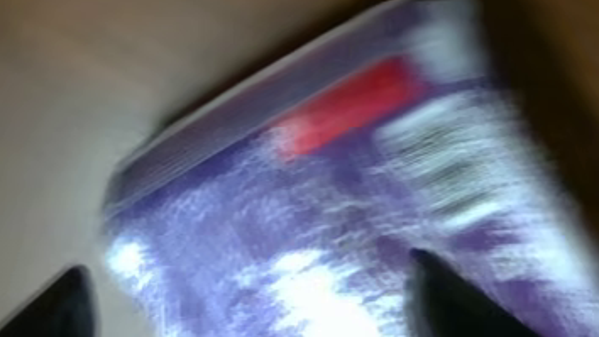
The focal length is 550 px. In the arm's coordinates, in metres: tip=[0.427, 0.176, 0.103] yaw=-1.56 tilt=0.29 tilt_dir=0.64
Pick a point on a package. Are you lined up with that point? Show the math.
Package: at (362, 158)
Where the gripper would land: (271, 194)
Offset right in the picture ≈ 0.024 m
Offset up in the picture ≈ 0.012 m
Picture right, in the arm's axes = (cos(yaw), sin(yaw)) = (cos(-1.56), sin(-1.56)) = (0.011, -1.000)
Picture up, in the arm's axes = (-sin(yaw), cos(yaw)) = (1.000, 0.011)
Move = offset right * picture right + offset up * picture up = 0.024 * (0.011, -1.000) + 0.012 * (1.000, 0.011) = (0.012, -0.024) m
Target = tip + move = (0.427, 0.176) + (0.012, -0.024) = (0.439, 0.152) m
Length of the move = sqrt(0.012^2 + (-0.024)^2) = 0.027 m
Lined up (within 0.02 m)? 0.027 >= 0.02, so no
